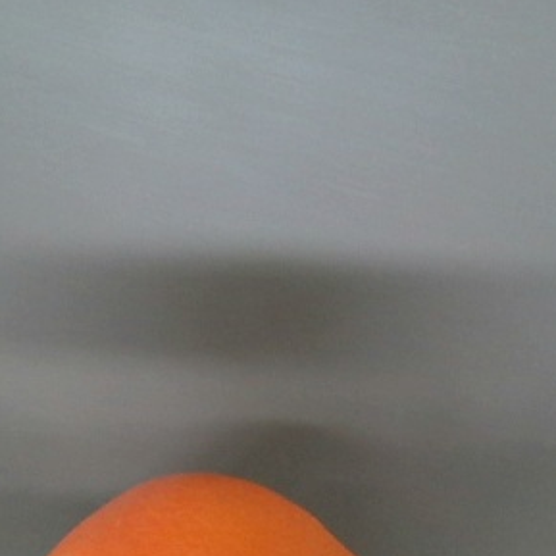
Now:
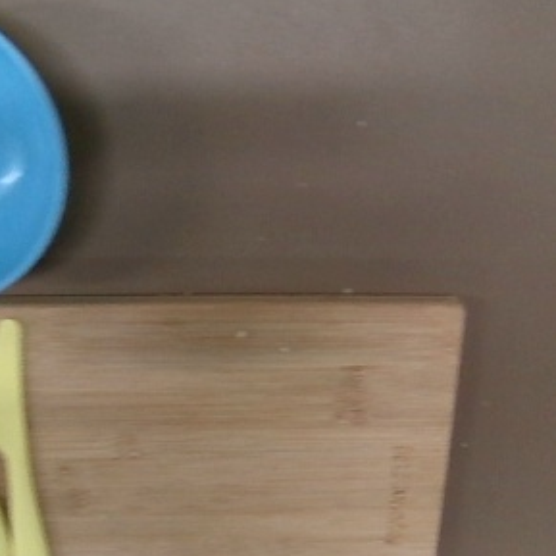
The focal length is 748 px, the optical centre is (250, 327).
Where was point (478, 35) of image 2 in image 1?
out of view
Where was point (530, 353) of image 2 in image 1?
[45, 485]
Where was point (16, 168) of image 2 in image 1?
out of view
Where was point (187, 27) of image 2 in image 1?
out of view
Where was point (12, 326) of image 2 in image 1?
out of view
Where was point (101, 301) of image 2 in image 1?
out of view
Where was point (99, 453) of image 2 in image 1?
out of view
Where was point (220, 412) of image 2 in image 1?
out of view
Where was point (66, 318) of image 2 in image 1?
out of view
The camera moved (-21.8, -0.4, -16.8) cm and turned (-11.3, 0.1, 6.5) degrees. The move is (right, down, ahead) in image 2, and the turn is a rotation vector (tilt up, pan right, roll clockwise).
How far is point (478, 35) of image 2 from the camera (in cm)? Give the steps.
In image 1: out of view, so can't triangulate
Estimated depth ≈ 35.0 cm
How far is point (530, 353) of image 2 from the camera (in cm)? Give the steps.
In image 1: (45, 485)
Lens distortion: small
Without the rotation = (45, 485) rotated by (11.3, -0.1, -6.5) degrees = (59, 357)
Parallax in x = 59 - 530 = -471 px
Pixels from centre = 59 - 250 = -191 px
Depth = (focal length * move right - pixels from centre * move ahead) / parallax = (748 * (-21.8) - (-191) * (-16.8)) / (-471) = (-16306.4 - 3208.8) / (-471) = -19515.2 / (-471) = 41.4 cm
